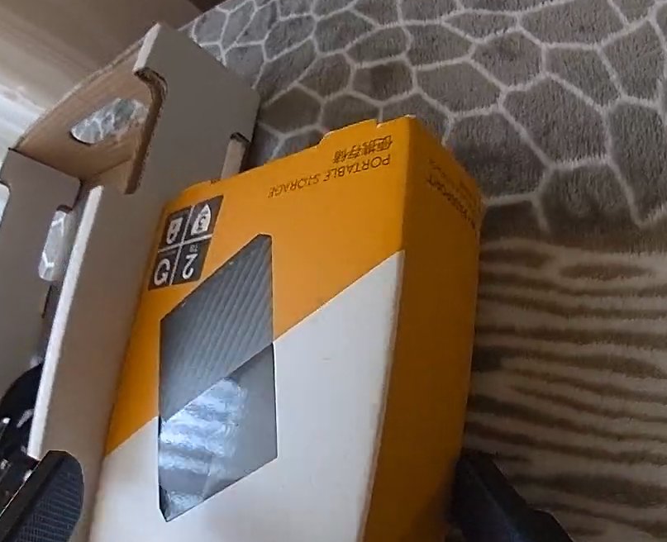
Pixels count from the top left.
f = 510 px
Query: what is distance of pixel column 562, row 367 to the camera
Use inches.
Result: 4.8 in
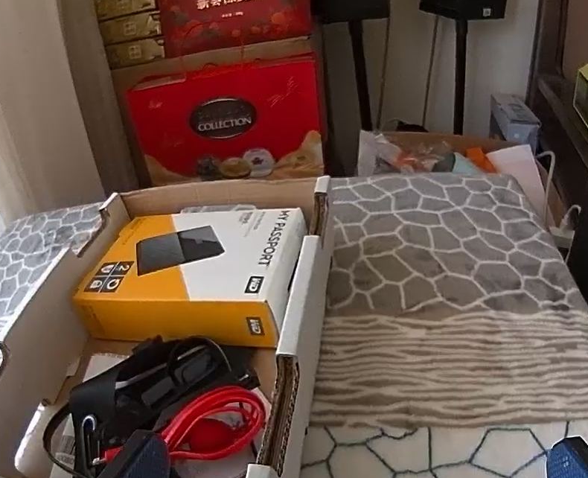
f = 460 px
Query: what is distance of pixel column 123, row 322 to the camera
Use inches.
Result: 11.2 in
